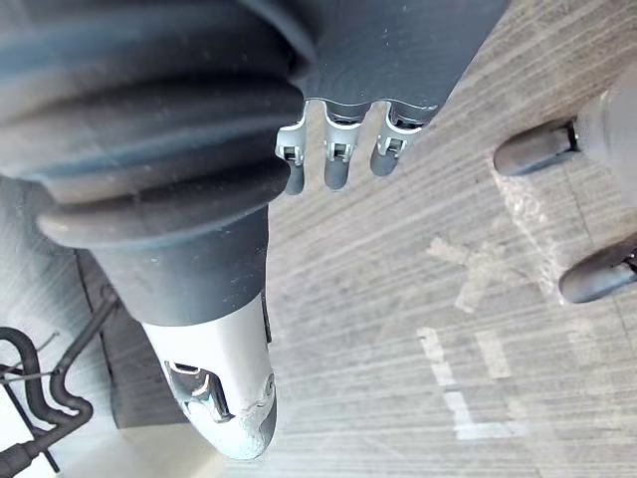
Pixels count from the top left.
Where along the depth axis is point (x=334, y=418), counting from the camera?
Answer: Around 0.934 m.
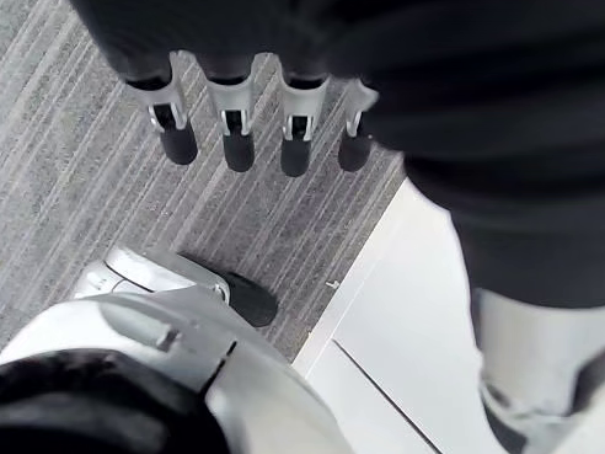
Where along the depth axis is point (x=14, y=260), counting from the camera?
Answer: Around 0.549 m.
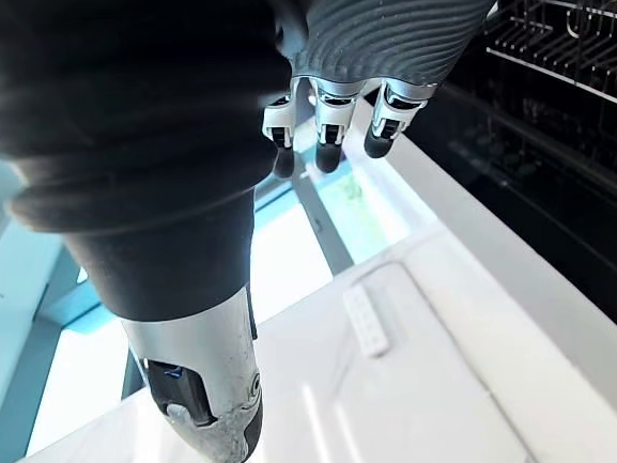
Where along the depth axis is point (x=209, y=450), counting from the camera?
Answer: Around 0.077 m.
